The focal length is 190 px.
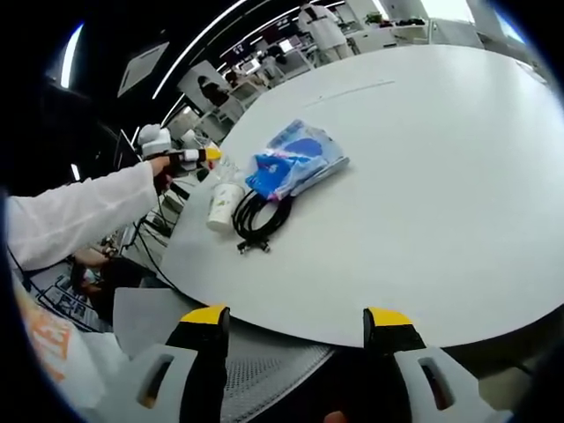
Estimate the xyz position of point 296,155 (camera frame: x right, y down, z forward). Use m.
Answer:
(0.005, -0.120, 0.326)

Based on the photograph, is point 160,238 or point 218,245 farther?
point 160,238

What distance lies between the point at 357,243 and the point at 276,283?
0.114 metres

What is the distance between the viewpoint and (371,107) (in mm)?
326

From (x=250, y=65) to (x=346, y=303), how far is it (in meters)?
3.986

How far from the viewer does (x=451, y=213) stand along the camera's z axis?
15.0 centimetres

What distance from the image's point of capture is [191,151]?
0.310 m

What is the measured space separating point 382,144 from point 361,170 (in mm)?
63

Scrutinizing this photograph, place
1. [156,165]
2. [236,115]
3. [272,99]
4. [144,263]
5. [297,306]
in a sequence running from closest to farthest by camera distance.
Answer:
1. [297,306]
2. [156,165]
3. [272,99]
4. [144,263]
5. [236,115]

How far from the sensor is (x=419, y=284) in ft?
0.464

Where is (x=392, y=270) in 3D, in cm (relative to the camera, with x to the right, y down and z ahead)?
(10.0, 5.0, 16.4)

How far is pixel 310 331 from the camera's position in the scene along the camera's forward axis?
0.175m

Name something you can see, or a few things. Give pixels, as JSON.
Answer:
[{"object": "white sleeve", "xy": [75, 218]}]

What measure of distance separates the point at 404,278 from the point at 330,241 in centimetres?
9.9

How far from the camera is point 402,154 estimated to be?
0.226 meters

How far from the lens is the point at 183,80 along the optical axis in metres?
3.430

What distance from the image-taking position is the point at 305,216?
26.5 cm

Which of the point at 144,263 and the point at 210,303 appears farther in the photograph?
the point at 144,263
